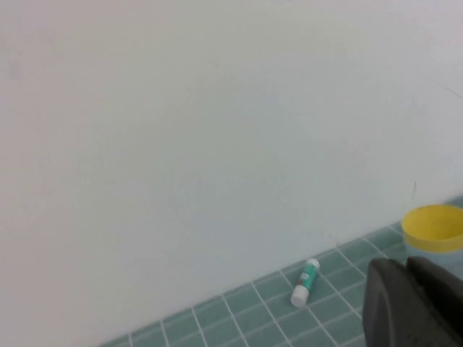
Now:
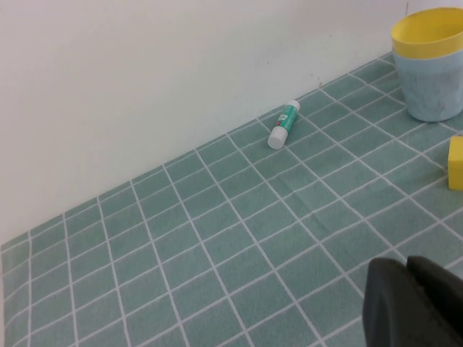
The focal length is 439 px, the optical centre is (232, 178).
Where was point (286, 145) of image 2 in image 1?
[307, 305]
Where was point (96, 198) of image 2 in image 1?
[128, 335]
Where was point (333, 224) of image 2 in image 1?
out of view
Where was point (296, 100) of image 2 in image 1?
[316, 258]
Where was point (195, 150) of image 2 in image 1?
[222, 295]
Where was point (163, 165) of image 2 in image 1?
[192, 308]
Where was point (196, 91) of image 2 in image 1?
[229, 245]
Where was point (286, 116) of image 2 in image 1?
[307, 275]
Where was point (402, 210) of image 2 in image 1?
out of view
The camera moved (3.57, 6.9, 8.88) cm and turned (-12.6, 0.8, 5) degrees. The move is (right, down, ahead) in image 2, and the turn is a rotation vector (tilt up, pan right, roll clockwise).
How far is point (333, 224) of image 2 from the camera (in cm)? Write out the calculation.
In image 1: out of view, so can't triangulate
Depth by eye ≈ 42.3 cm
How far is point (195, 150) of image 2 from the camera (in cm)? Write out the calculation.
In image 1: (222, 295)
Lens distortion: small
Corrected for the turn = (222, 295) rotated by (12.6, -0.8, -5) degrees = (222, 197)
Disparity in y = 197 - 150 = 47 px
Pixels from centre = 197 - 178 = 19 px
Depth = (focal length * move down - pixels from centre * move ahead) / disparity = (439 * 6.9 - 19 * 8.88) / 47 = (3029.1 - 168.72) / 47 = 2860.38 / 47 = 60.9 cm
